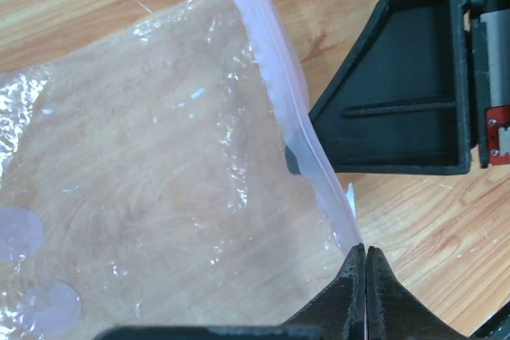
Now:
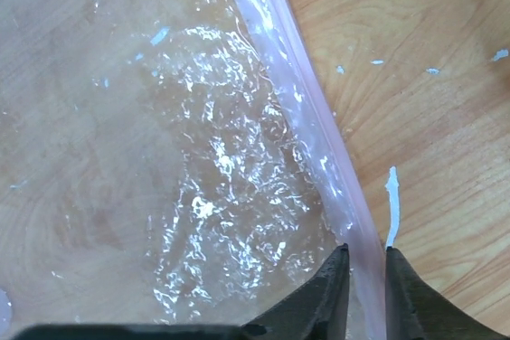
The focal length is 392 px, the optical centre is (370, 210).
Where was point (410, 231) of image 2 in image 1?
[364, 226]
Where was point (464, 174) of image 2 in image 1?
[395, 188]
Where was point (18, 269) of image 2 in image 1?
[56, 258]
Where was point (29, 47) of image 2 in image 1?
[102, 94]
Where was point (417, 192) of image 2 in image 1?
[366, 200]
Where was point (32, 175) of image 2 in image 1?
[84, 183]
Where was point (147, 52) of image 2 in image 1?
[189, 103]
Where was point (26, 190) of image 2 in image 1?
[77, 194]
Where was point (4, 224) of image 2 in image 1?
[52, 221]
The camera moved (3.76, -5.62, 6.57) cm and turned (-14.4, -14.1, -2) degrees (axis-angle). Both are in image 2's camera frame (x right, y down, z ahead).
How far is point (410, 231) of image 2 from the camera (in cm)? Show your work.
In image 1: (364, 226)
Lens distortion: small
With the camera's turn undone = (364, 226) rotated by (14.4, 14.1, 2) degrees = (465, 126)
Shift in y = 126 − 231 = -105 px
Pixels from centre = 126 − 210 = -84 px
Depth = (focal length × move down − pixels from centre × move ahead) ÷ shift = (392 × (-5.62) − (-84) × 6.57) ÷ (-105) = (-2203.04 − (-551.88)) ÷ (-105) = -1651.16 ÷ (-105) = 15.7 cm
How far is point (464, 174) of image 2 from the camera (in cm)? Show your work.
In image 1: (395, 188)
Lens distortion: small
With the camera's turn undone = (395, 188) rotated by (14.4, 14.1, 2) degrees = (502, 84)
Shift in y = 84 − 174 = -90 px
Pixels from centre = 84 − 210 = -126 px
Depth = (focal length × move down − pixels from centre × move ahead) ÷ shift = (392 × (-5.62) − (-126) × 6.57) ÷ (-90) = (-2203.04 − (-827.82)) ÷ (-90) = -1375.22 ÷ (-90) = 15.3 cm
